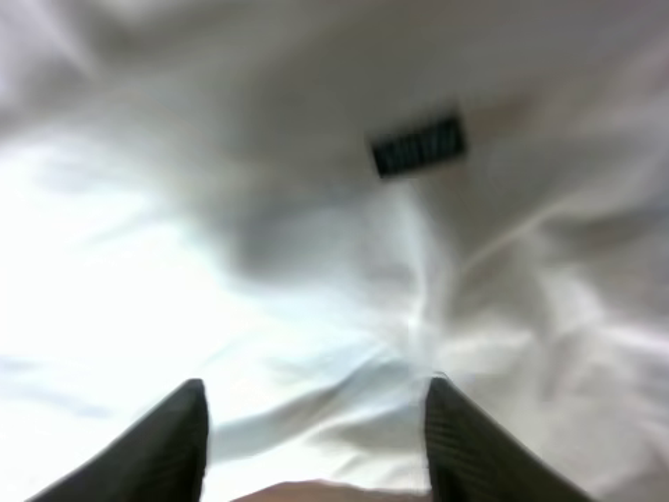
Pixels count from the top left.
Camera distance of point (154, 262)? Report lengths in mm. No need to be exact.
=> 129 millimetres
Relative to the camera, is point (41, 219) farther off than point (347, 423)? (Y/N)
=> N
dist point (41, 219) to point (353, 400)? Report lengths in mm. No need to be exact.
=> 109 millimetres
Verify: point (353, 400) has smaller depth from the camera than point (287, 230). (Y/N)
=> N
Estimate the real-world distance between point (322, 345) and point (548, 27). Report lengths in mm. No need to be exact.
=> 96 millimetres
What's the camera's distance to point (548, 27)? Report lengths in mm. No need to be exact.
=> 88 millimetres
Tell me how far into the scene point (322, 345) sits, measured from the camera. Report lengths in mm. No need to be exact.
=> 134 millimetres
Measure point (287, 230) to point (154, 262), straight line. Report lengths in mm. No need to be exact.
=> 43 millimetres
